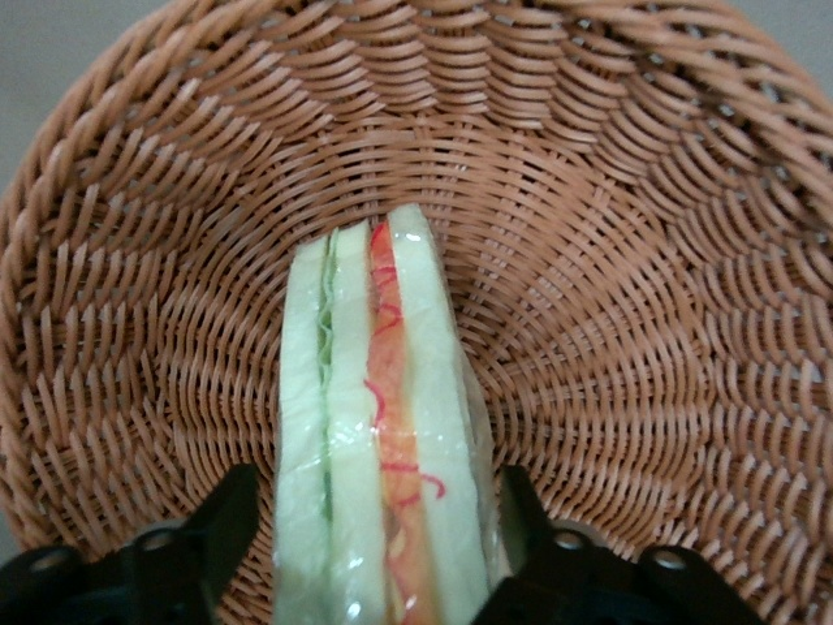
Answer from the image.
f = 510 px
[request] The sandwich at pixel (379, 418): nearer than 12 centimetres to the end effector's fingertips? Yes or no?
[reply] yes
